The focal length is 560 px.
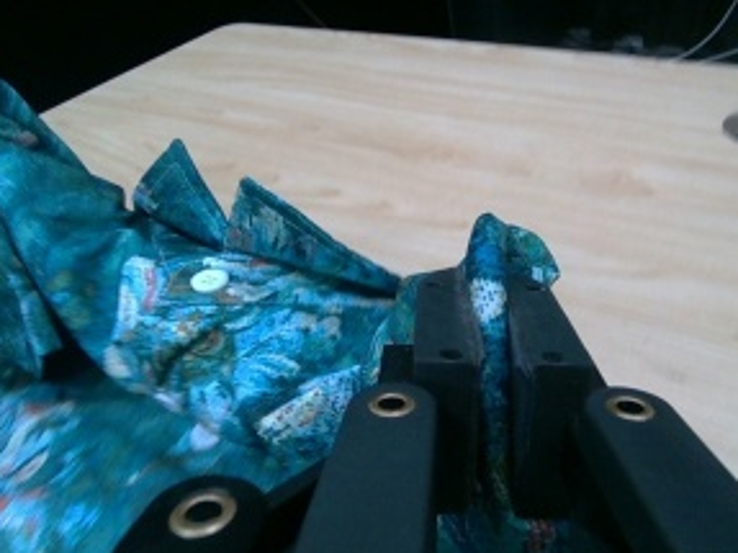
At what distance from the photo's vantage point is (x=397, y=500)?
0.05 metres

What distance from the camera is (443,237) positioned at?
0.938 feet

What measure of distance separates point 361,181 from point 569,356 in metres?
0.28

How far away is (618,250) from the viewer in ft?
0.83

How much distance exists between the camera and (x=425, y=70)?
453 millimetres

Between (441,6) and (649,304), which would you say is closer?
(649,304)

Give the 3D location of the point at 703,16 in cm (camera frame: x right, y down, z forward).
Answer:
(101.1, -78.8, 158.5)

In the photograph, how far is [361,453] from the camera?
61mm

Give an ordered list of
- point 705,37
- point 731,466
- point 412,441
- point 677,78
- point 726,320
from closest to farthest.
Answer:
point 412,441 → point 731,466 → point 726,320 → point 677,78 → point 705,37

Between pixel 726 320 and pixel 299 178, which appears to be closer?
pixel 726 320

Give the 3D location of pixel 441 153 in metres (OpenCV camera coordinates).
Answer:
(0.046, -0.078, 0.350)

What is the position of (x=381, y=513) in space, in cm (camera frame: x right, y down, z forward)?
(0.1, 2.2, 5.3)

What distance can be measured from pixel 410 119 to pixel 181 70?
10.93 inches

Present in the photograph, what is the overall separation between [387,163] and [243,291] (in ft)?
0.61

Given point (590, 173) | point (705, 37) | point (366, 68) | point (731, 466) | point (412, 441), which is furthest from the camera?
point (705, 37)

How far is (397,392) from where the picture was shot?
72 millimetres

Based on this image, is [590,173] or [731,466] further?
[590,173]

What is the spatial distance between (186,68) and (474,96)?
11.93 inches

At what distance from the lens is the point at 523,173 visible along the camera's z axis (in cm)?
31.7

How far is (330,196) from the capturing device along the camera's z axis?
33.5 cm

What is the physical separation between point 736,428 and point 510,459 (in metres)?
0.14

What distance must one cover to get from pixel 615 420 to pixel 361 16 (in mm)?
1638

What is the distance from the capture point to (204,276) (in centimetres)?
20.1
